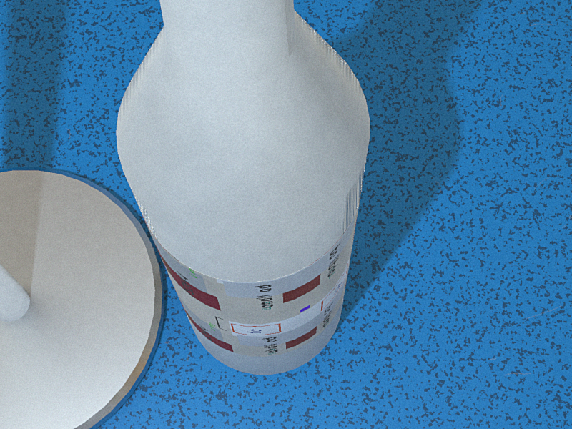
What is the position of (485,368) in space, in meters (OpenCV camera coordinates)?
(0.095, 0.073, 0.434)

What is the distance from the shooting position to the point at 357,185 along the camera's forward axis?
0.903 feet

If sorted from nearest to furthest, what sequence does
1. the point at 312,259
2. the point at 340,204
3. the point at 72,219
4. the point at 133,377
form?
the point at 340,204 < the point at 312,259 < the point at 133,377 < the point at 72,219

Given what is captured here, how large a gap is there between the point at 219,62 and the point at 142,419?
25.8 cm

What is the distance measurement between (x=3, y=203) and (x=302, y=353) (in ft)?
0.547

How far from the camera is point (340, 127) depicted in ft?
0.832

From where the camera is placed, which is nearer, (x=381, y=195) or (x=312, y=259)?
(x=312, y=259)

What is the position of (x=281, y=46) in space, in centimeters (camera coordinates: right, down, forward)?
(-0.1, -4.0, 21.6)

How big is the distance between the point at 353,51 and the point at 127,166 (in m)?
0.257

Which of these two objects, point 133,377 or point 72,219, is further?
point 72,219

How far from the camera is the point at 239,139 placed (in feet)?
0.764

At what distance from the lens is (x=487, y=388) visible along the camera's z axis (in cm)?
43.0

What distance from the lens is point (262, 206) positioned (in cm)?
25.1

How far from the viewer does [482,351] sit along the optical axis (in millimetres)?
437

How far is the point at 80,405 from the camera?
16.39 inches

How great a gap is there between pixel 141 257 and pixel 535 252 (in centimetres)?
19.4

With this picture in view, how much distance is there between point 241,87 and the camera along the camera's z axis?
22.1 cm

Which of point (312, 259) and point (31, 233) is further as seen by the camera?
point (31, 233)

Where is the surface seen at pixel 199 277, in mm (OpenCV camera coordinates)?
(-29, 21, 301)

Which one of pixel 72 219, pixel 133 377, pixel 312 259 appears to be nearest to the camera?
pixel 312 259

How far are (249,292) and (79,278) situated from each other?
0.159 meters

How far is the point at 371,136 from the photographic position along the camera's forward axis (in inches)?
18.84

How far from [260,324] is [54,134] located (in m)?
0.195
